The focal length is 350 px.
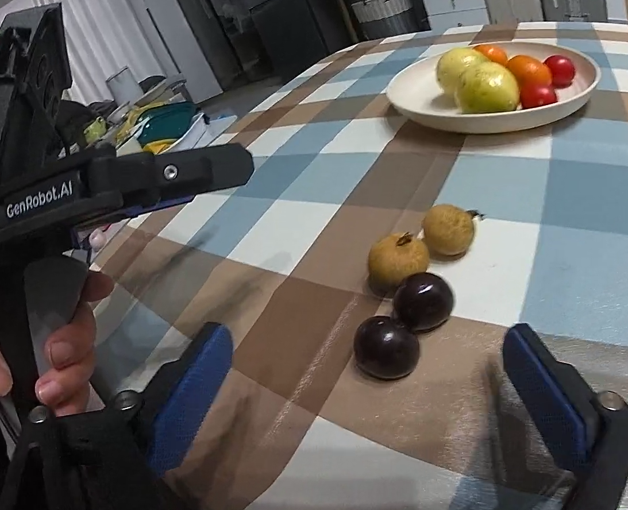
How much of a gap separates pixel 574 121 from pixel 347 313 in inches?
9.80

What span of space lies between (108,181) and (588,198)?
249mm

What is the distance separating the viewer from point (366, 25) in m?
2.149

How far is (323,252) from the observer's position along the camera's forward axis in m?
0.239

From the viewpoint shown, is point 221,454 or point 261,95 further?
point 261,95

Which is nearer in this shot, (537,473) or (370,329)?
(537,473)

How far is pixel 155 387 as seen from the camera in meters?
0.088

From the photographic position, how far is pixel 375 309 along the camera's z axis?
189 mm

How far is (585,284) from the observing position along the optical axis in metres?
0.137

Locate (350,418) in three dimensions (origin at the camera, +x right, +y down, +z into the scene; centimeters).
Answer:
(1.5, 7.6, 15.0)

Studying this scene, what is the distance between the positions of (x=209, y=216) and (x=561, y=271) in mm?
315

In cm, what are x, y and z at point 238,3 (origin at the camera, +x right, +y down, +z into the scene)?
(-84.4, -240.9, 274.9)

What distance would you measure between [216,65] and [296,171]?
3.977 meters

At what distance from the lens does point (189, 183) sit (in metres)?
0.128

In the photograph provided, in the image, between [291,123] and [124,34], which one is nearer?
[291,123]

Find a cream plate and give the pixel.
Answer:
(408, 96)

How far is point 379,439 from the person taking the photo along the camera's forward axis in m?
0.137

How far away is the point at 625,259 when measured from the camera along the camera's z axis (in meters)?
0.132
